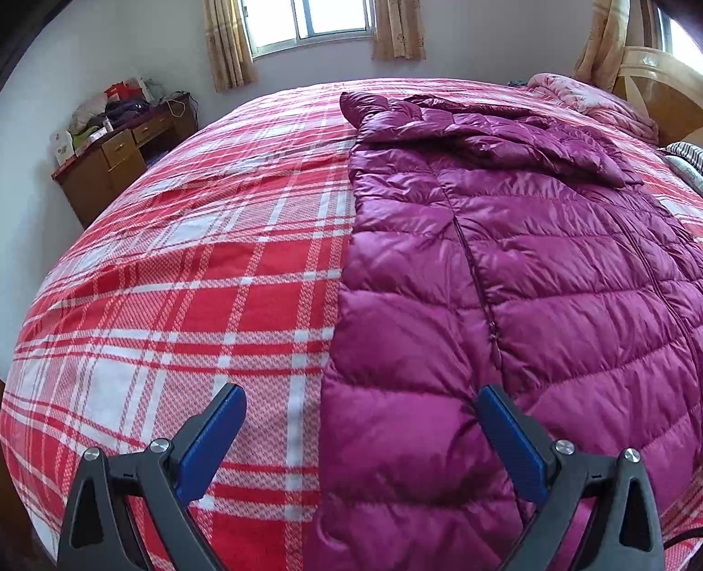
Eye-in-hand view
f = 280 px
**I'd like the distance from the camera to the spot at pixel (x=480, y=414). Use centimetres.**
9.3 cm from the camera.

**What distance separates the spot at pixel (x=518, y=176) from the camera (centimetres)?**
The depth is 20.3 cm.

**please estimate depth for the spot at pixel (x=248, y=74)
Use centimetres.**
Estimated at 165.2 cm.

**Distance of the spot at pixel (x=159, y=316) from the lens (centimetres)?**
It's about 16.0 cm away.

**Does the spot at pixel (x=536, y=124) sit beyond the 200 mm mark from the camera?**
yes

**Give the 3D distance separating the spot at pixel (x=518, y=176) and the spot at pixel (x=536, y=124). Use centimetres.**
That's roughly 25.0 cm.

